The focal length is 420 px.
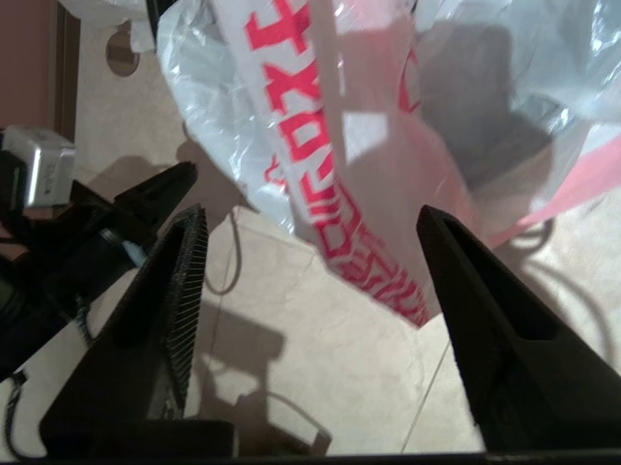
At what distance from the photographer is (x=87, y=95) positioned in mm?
620

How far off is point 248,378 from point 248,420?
7.5cm

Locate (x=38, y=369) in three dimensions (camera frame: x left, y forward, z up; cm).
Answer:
(55.6, 80.8, -28.1)

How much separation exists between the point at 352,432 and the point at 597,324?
0.330 metres

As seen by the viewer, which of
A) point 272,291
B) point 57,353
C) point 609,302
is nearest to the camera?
point 609,302

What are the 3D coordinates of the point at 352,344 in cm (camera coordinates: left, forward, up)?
(-5.4, 55.2, -14.8)

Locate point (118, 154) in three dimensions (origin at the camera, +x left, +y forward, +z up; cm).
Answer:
(29.7, 62.4, 12.1)

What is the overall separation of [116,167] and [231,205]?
210 mm

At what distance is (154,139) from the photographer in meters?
0.594

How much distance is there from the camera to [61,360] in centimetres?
76.7

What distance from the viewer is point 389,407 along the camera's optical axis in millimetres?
553

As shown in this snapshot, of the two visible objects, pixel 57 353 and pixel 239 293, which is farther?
pixel 57 353

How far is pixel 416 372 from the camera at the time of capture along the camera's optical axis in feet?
1.734

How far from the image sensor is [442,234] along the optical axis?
0.357 feet

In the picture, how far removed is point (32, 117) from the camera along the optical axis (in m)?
0.510

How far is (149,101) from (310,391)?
18.76 inches

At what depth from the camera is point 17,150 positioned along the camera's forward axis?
237 mm

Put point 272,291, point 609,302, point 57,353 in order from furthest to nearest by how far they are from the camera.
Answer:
point 57,353 > point 272,291 > point 609,302

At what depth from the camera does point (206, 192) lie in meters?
0.584

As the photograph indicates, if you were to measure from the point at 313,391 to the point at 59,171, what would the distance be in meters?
0.458

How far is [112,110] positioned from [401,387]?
569 millimetres

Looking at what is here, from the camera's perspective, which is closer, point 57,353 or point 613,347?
point 613,347

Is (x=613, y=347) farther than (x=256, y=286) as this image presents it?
No
